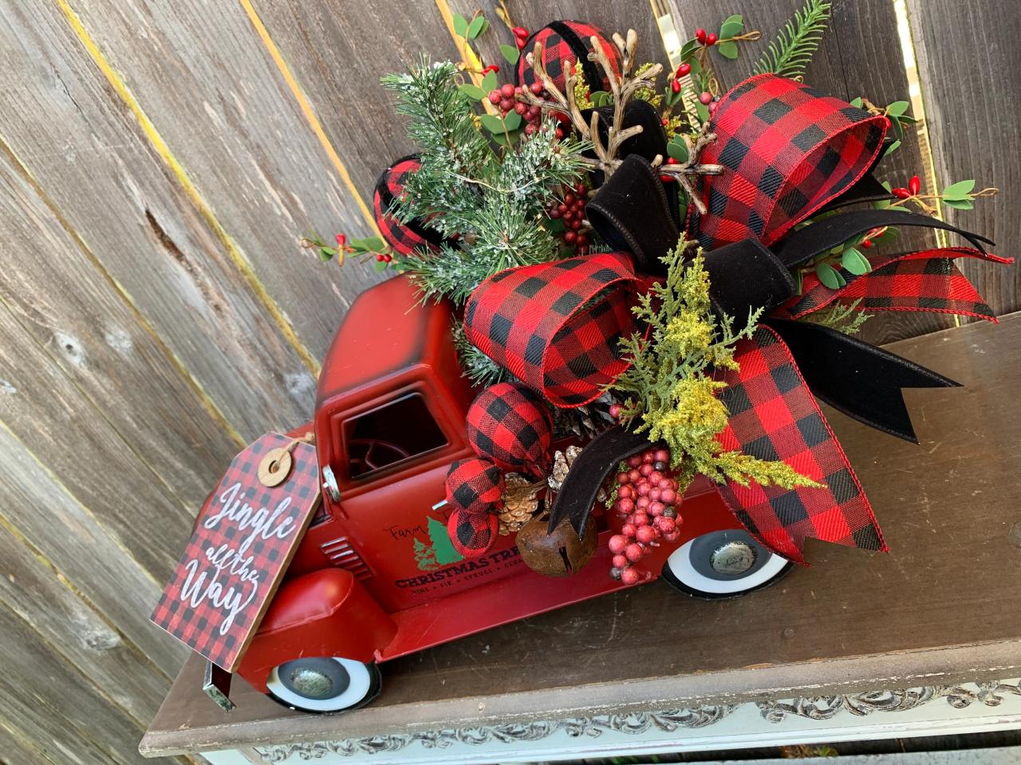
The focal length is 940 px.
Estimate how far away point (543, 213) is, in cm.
51.2
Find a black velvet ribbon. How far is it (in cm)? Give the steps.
Location: (773, 284)
Opposite edges: (608, 181), (941, 386)
Span in pixels = √((941 - 608)² + (386 - 181)²) = 391 px
True span ≈ 18.8 cm
Depth = focal length · true span / span in pixels = 940 · 18.8 / 391 = 45.2 cm
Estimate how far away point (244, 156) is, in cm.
66.2
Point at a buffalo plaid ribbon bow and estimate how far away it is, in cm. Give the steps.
Location: (755, 266)
Opposite edges: (747, 83), (825, 539)
Span in pixels = √((825 - 747)² + (539 - 83)²) = 463 px
True span ≈ 22.2 cm
Depth = focal length · true span / span in pixels = 940 · 22.2 / 463 = 45.1 cm
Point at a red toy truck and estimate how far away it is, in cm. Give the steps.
Location: (401, 535)
Opposite edges: (316, 518), (785, 563)
Span in pixels = √((785 - 316)² + (563 - 518)²) = 471 px
True span ≈ 28.4 cm
Depth = focal length · true span / span in pixels = 940 · 28.4 / 471 = 56.7 cm
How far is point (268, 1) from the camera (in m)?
0.608
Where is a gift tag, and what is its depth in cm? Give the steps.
Location: (241, 549)
Opposite edges: (192, 649), (294, 439)
Span in pixels = √((294 - 192)² + (649 - 439)²) = 233 px
True span ≈ 14.8 cm
Depth = focal length · true span / span in pixels = 940 · 14.8 / 233 = 59.7 cm
